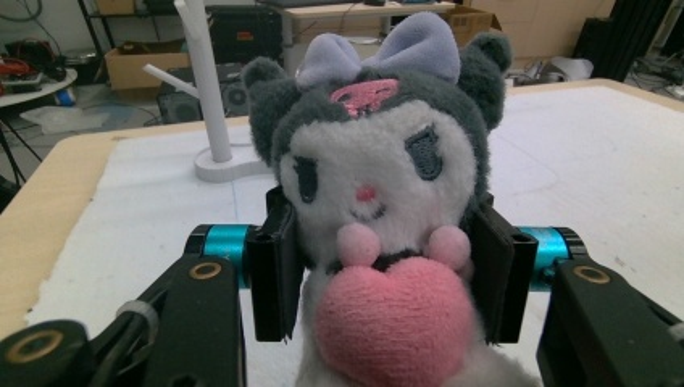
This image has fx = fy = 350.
Determine whether the post at (204,83) is positioned farther from the camera than the toy at (379,184).
Yes
Could you tell me how far apart the spot at pixel (334,371) and the spot at pixel (631,208) really are in cm?
Roughly 37.8 cm
What's the distance to the spot at pixel (147,236) from the camera position in cm?
Roughly 28.5 cm
The spot at pixel (334,371) — depth in cm?
Roughly 6.6 cm
Estimate how far from the lens the spot at pixel (681,124) is. (in cm)
Roughly 49.4 cm
Check which of the spot at pixel (215,233) and the spot at pixel (631,208) is farther from the camera.
The spot at pixel (631,208)
